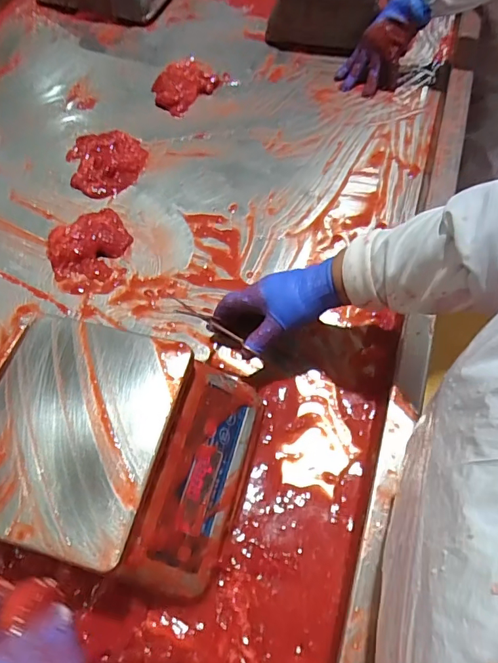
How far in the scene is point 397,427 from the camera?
1.721 ft

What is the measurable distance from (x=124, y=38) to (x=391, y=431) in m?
0.934

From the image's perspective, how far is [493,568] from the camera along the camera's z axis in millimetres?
204

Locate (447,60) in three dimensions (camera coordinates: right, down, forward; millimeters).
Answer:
(377, -515, 888)

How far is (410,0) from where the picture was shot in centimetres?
77.4

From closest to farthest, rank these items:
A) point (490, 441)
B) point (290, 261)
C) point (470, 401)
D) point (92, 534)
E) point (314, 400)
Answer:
point (490, 441) < point (470, 401) < point (92, 534) < point (314, 400) < point (290, 261)

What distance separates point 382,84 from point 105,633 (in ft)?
3.057

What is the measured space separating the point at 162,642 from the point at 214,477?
0.160 m

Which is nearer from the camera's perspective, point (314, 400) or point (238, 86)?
point (314, 400)

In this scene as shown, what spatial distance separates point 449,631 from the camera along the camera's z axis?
21.2cm

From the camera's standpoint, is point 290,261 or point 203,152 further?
point 203,152

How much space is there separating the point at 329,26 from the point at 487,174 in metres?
0.459

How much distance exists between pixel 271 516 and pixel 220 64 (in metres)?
0.874

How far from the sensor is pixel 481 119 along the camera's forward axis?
97.1cm

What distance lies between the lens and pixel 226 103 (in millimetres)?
864

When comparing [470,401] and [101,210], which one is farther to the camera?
[101,210]

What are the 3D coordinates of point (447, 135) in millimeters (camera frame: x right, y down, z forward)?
(317, -312, 745)

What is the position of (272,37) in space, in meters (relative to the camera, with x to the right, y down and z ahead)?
(0.047, -0.586, 0.928)

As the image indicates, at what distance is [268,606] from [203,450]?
0.165 meters

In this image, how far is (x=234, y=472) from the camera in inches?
20.07

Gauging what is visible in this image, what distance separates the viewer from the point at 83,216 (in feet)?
2.424

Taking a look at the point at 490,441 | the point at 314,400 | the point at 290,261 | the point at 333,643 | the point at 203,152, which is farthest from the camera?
the point at 203,152

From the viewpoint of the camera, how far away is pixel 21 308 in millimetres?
673
